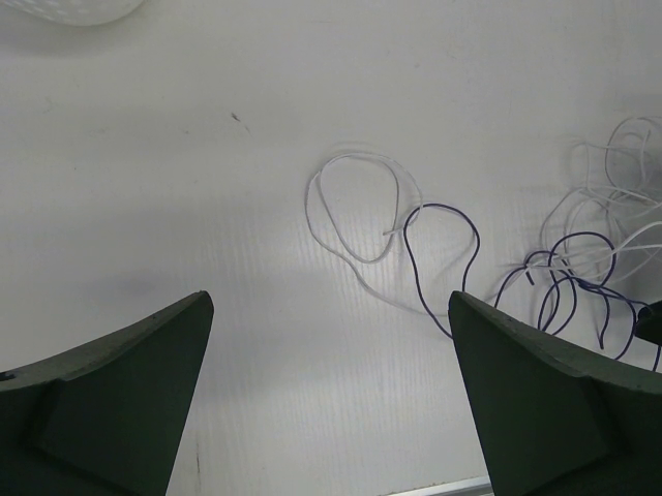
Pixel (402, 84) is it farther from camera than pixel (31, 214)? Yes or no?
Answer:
Yes
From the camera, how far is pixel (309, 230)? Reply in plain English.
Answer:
From where the picture was taken, pixel (309, 230) is about 274 millimetres away.
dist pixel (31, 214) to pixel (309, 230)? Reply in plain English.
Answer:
The distance separating pixel (31, 214) and pixel (309, 230) is roughly 172 millimetres.
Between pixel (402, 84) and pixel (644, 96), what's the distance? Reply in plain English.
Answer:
Measured point to point, pixel (402, 84) and pixel (644, 96) are 202 millimetres apart.
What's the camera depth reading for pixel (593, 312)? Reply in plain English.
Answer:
Pixel (593, 312) has a depth from the camera of 312 millimetres.
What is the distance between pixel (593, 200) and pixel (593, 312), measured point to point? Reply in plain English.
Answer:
A string stretched from pixel (593, 200) to pixel (593, 312) would measure 87 millimetres.
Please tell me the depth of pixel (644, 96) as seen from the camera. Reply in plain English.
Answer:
Pixel (644, 96) sits 320 millimetres from the camera.
